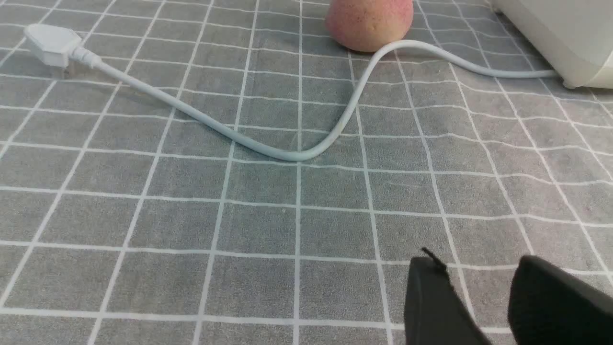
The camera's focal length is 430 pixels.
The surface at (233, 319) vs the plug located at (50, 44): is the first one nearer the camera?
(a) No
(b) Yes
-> b
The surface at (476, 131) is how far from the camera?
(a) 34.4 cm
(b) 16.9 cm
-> a
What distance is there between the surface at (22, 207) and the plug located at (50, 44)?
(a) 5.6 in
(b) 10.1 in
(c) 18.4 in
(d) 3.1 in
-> a
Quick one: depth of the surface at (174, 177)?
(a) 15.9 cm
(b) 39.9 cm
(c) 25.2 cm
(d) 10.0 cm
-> c
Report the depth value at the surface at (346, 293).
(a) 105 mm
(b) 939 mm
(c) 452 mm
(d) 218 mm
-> d
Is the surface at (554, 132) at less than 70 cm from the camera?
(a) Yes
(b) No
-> a
